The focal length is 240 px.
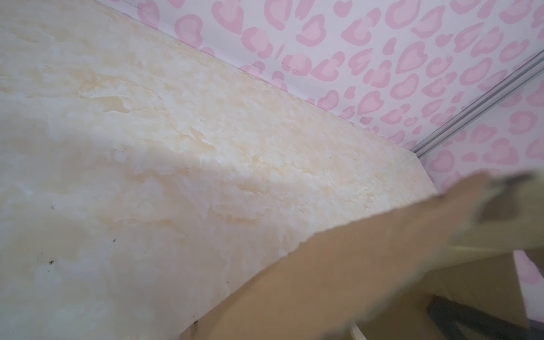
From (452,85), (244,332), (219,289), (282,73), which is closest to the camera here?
(244,332)

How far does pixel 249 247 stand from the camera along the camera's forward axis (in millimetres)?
298

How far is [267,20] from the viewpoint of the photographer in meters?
0.507

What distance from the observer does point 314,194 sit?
0.428 metres

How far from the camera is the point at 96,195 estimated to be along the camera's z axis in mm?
237

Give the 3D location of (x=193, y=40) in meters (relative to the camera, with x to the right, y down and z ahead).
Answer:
(-0.166, -0.253, 0.507)

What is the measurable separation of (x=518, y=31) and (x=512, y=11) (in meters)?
0.065

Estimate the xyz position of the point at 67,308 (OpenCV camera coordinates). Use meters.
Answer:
(-0.163, 0.104, 0.178)

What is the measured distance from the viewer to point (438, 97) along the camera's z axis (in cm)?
72.3

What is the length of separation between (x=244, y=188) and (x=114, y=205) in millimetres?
165

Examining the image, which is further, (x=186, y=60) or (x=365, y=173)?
(x=365, y=173)

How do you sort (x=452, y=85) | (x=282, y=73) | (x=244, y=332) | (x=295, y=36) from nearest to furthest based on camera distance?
(x=244, y=332) < (x=295, y=36) < (x=282, y=73) < (x=452, y=85)

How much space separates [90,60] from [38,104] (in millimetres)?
106

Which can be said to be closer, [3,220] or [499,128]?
[3,220]

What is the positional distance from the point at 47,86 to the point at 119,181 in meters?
0.144

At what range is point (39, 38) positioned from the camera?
0.307 metres

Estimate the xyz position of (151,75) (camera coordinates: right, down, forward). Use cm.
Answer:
(-19.4, -14.1, 38.0)

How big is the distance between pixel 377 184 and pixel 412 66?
1.002 ft

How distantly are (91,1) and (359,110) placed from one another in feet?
2.115

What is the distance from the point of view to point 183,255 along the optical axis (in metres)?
0.249

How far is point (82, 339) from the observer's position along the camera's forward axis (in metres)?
0.173

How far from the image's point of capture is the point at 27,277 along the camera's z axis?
0.176 m

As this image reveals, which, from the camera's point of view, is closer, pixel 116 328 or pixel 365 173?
pixel 116 328
